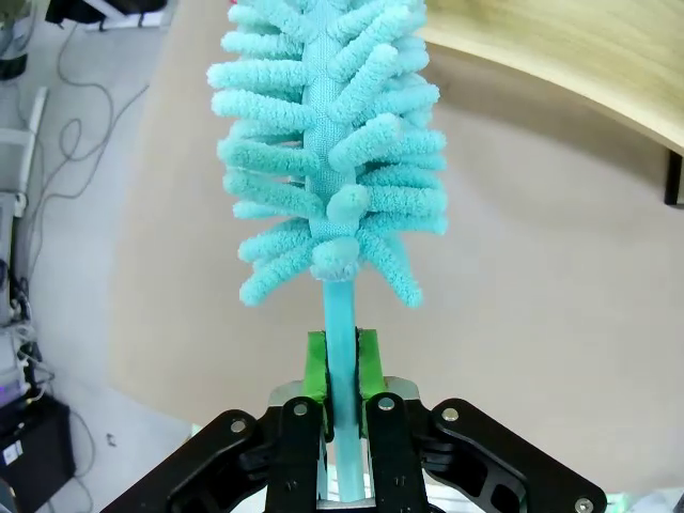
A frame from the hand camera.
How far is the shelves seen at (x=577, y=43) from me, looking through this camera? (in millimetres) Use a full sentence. The camera is separated from the shelves seen at (x=577, y=43) by 191 mm.
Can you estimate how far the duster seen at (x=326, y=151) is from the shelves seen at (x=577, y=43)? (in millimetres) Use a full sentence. Measured point to point, the shelves seen at (x=577, y=43) and the duster seen at (x=326, y=151) are 213 mm apart.
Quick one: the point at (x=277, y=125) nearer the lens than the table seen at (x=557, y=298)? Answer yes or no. yes
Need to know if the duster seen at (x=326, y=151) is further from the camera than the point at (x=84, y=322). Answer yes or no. no
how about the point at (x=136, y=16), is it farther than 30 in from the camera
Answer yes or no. yes
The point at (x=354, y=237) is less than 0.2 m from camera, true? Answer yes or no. yes
